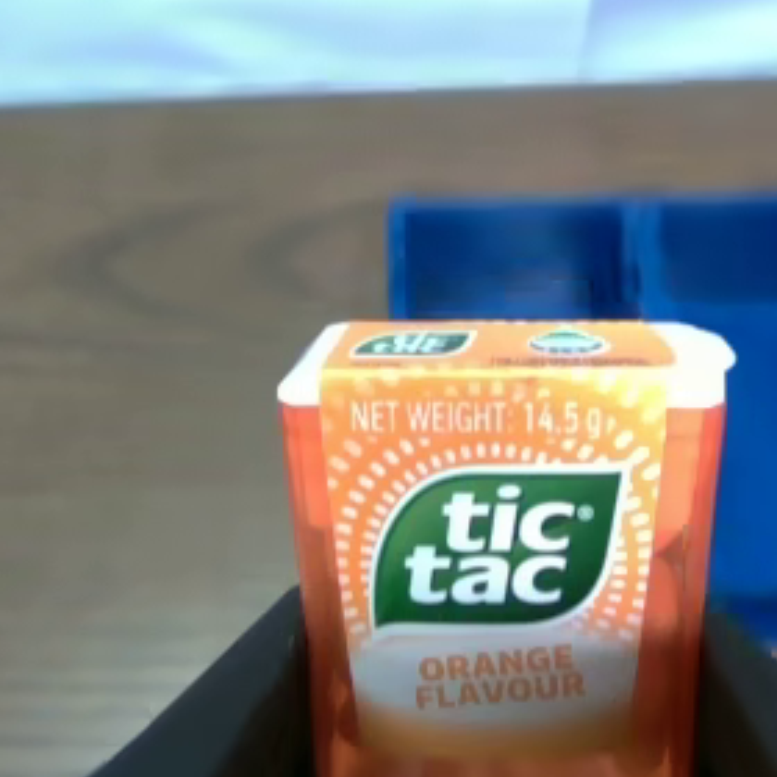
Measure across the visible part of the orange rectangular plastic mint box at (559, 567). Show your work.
Real size ≈ 3.5 cm
Edge pixels: (301, 567), (706, 567)
Size in the image = 706 - 301 = 405 px
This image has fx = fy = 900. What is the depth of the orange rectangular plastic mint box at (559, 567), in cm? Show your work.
Depth = focal length * real size / size in the image = 900 * 3.5 / 405 = 7.8 cm
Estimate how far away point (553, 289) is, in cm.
40.1
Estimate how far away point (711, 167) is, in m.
0.464
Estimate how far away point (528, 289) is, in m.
0.401
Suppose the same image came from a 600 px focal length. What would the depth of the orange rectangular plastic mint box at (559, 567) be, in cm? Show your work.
Depth = focal length * real size / size in the image = 600 * 3.5 / 405 = 5.2 cm
